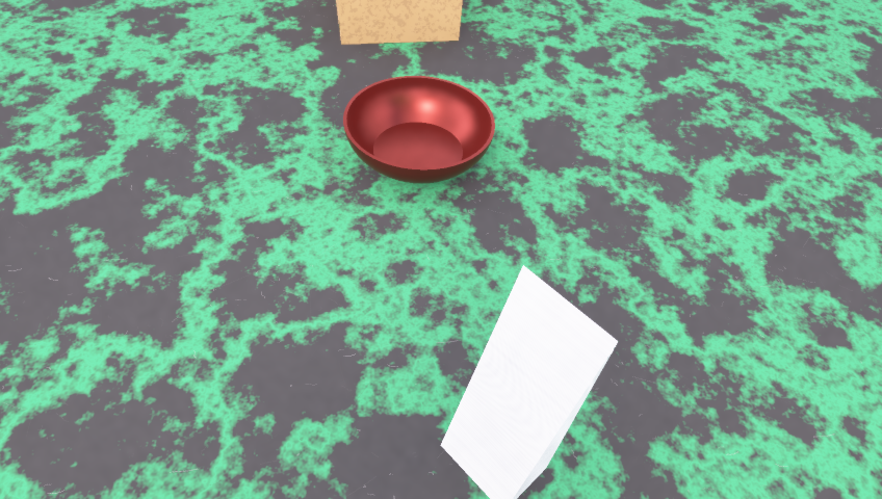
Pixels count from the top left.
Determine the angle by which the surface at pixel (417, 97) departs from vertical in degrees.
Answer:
approximately 32°
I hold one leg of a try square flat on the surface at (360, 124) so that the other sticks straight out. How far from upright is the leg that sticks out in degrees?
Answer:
approximately 54°
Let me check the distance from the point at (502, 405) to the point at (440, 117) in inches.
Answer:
approximately 11 in
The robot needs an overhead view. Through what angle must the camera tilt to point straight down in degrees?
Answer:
approximately 41°
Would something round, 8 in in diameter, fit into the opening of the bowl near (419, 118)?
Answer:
no
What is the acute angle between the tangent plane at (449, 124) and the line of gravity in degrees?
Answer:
approximately 51°
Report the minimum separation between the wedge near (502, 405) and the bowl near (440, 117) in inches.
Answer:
approximately 6 in
